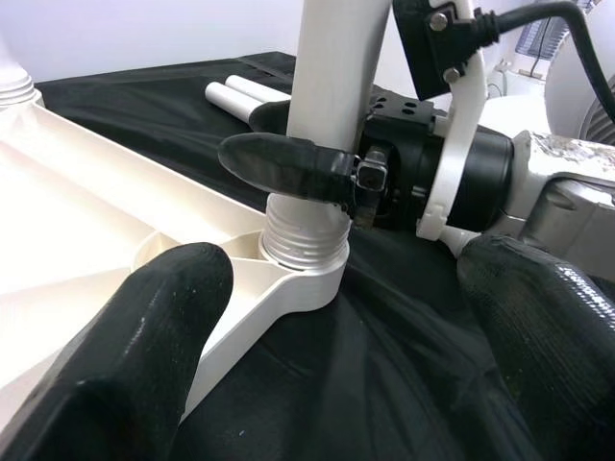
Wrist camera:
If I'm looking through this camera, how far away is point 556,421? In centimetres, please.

6.2 cm

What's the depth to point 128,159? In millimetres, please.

286 mm

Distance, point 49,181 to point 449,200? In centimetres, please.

27.5 cm

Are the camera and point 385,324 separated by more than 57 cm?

nope

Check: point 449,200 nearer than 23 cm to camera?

yep

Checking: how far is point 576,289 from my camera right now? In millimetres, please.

66 mm

